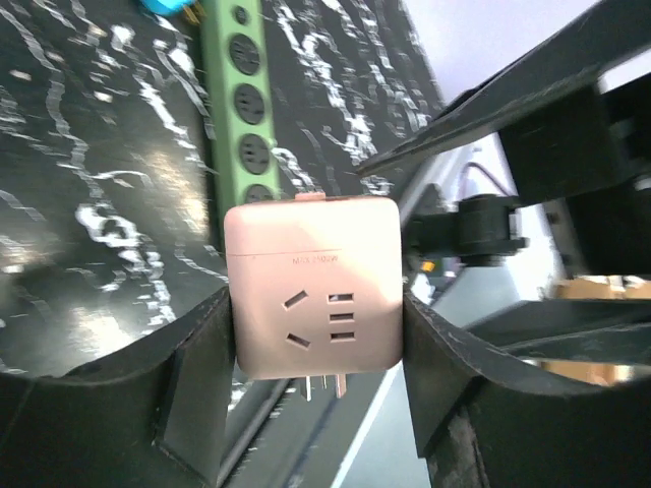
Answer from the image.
Q1. Tell me the distance from the viewpoint to the spot at (494, 93). In cm, please. No need to be exact.
A1. 13

Q2. Tell me the distance from the viewpoint to the spot at (335, 210). In cm, please. No need to be exact.
A2. 12

Q3. Tell me the distance from the viewpoint to the spot at (511, 394). In cm, please. No need to be exact.
A3. 6

Q4. Tell me the distance from the viewpoint to the spot at (141, 367). In cm, please. No need to be exact.
A4. 7

